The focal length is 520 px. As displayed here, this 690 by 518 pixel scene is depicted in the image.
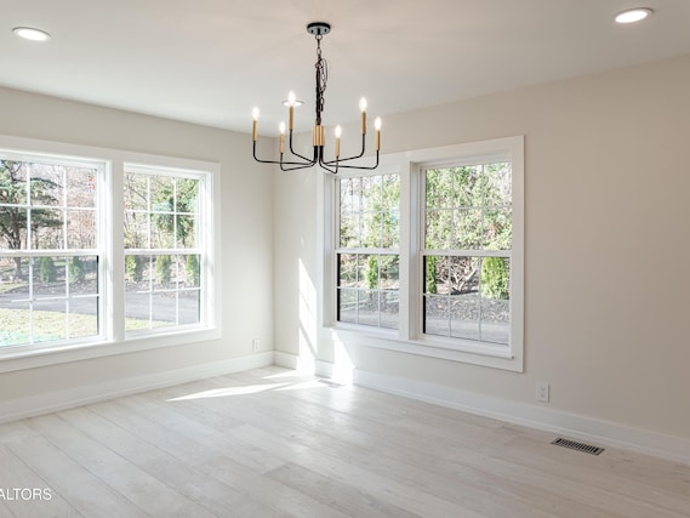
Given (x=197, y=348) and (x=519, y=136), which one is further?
(x=197, y=348)

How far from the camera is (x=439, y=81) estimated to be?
3826mm

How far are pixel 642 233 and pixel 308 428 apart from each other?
2.67 m

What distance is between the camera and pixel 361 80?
3784 millimetres

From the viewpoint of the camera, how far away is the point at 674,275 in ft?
11.1

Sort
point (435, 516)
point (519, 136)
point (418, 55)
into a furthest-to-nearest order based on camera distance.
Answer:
1. point (519, 136)
2. point (418, 55)
3. point (435, 516)

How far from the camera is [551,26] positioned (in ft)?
9.34

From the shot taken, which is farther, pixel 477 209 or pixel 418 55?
pixel 477 209

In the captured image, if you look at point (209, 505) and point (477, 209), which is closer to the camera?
point (209, 505)

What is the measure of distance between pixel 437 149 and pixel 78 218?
3.13 m

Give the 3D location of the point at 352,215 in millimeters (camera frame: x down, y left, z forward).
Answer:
(-446, -72, 5333)

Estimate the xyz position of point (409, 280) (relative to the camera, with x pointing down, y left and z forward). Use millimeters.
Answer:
(195, -571, 4679)

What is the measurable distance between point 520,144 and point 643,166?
850mm

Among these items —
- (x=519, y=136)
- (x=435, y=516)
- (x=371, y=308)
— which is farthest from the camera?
(x=371, y=308)

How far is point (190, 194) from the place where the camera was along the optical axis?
5280 millimetres

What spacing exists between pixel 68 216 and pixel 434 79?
10.5 feet

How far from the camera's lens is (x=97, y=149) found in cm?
443

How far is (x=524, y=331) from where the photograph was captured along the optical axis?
4.02 m

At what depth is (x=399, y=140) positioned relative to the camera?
15.5 feet

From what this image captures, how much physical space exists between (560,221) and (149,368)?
3797 mm

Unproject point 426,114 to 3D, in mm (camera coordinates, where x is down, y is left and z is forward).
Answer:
(-1250, -702, 4546)

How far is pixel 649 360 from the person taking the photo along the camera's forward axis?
11.4 ft

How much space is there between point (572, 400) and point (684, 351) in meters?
0.80
